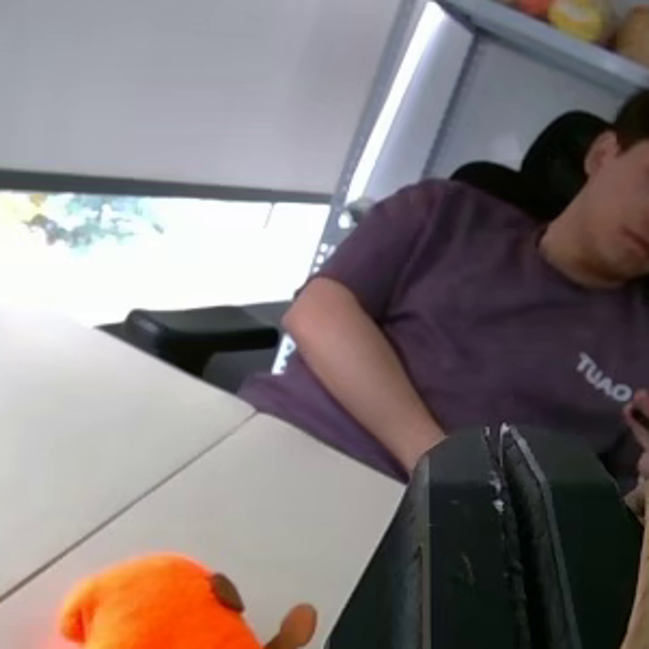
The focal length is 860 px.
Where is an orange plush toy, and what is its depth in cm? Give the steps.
Location: (158, 622)
Edge pixels: (61, 623), (315, 623)
Apparent size = 315 − 61 = 254 px
Real size ≈ 10.4 cm
Distance from the camera = focal length × real size / apparent size = 860 × 10.4 / 254 = 35.2 cm
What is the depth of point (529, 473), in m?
0.078
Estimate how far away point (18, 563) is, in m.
0.393
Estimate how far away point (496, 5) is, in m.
1.441
